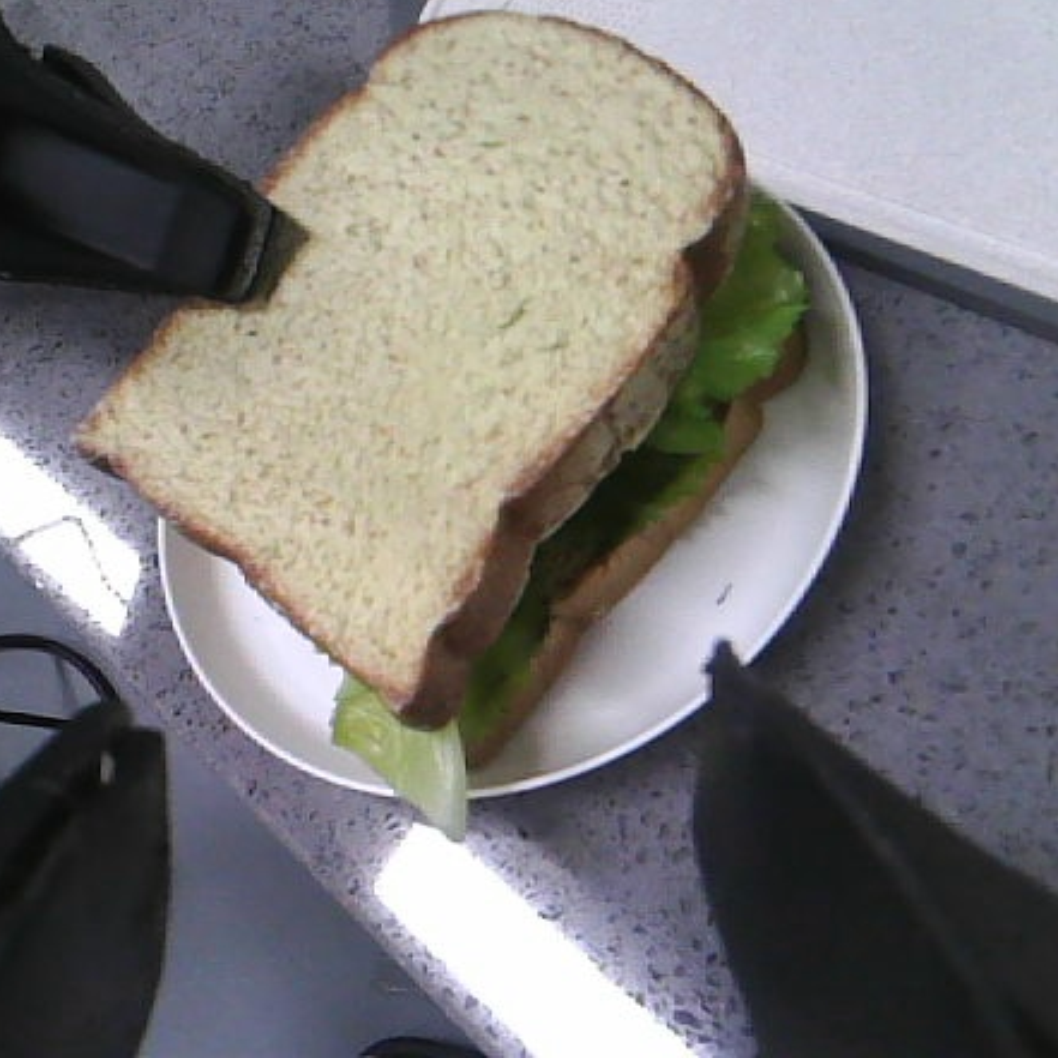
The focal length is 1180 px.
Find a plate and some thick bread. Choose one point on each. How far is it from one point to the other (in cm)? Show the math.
Plate: at (747, 564), depth ~ 26.2 cm
Thick bread: at (517, 205), depth ~ 24.4 cm
Gap in the image plane ~ 9.2 cm
Depth gap = 26.2 - 24.4 = 1.8 cm
Distance = sqrt(gap in the image plane**2 + depth gap**2) = sqrt(9.2**2 + 1.8**2) = 9.4 cm
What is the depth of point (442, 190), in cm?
25.3
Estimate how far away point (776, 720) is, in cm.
10.1
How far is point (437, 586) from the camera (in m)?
0.22
